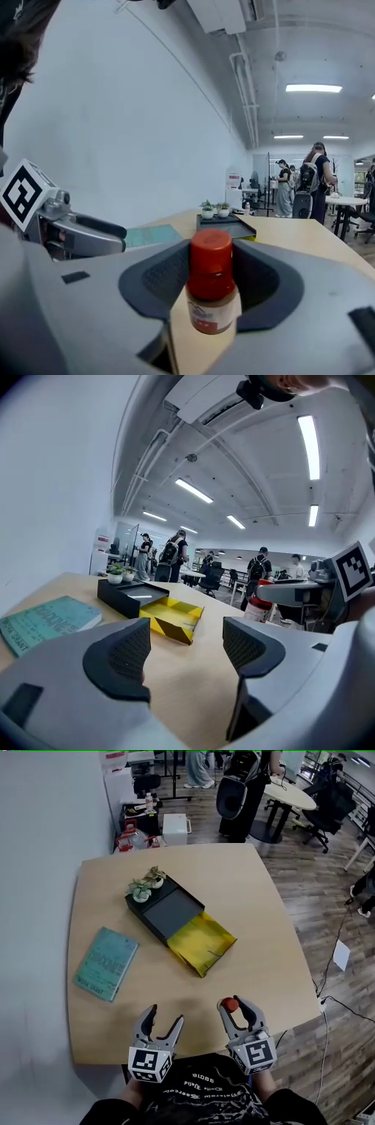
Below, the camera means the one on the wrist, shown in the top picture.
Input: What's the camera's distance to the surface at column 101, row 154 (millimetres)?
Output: 540 mm
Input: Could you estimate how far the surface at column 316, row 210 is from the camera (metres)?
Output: 1.107 m
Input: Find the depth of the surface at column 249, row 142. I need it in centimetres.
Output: 477.6 cm
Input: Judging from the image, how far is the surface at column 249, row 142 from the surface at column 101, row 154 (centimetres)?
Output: 558.8 cm
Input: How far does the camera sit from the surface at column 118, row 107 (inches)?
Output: 22.4 in
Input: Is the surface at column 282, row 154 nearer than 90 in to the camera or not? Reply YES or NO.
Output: NO
